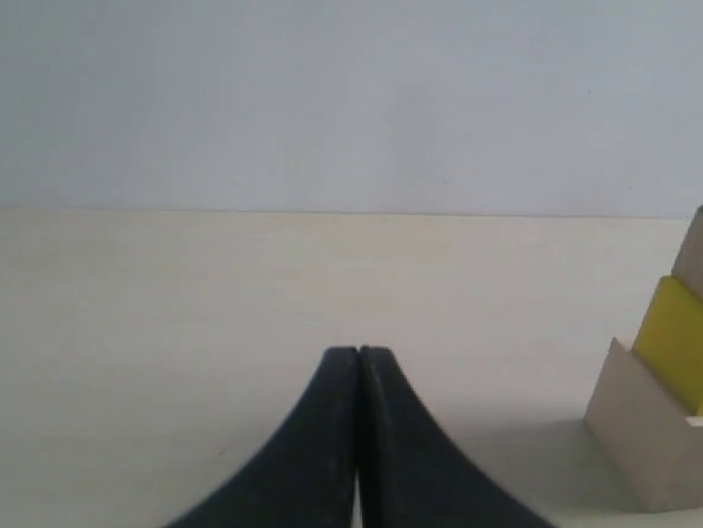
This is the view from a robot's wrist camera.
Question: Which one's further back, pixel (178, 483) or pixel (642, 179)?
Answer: Pixel (642, 179)

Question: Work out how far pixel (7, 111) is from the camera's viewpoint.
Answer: Around 594 millimeters

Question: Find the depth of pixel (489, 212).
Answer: Around 736 millimeters

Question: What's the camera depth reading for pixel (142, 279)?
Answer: Around 553 millimeters

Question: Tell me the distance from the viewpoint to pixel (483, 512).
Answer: Around 66 millimeters

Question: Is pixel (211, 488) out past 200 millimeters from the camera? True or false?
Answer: True

